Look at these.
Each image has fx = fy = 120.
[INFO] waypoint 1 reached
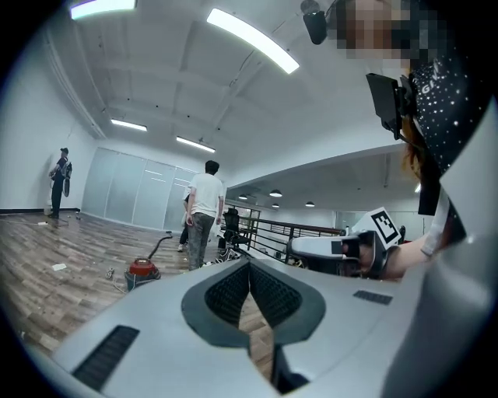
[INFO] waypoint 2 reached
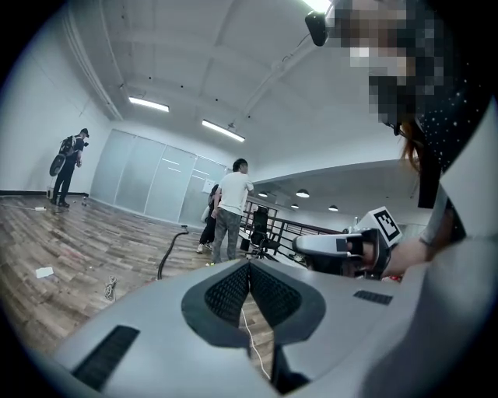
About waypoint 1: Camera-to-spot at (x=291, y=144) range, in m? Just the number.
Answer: 2.51
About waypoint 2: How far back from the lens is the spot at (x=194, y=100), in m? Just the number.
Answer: 2.72
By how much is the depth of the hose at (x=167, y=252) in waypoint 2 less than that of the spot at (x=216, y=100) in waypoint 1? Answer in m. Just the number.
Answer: 1.00
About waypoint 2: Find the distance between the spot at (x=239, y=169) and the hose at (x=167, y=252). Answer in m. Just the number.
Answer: 1.78
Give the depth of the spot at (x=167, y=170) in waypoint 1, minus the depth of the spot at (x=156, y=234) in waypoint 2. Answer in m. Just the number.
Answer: 1.71
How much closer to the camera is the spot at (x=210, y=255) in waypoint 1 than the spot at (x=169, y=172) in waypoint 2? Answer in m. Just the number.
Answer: 0.92
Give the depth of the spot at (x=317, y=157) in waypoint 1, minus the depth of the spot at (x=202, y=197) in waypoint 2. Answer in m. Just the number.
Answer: -2.06
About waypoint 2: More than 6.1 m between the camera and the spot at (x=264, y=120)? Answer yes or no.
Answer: No.
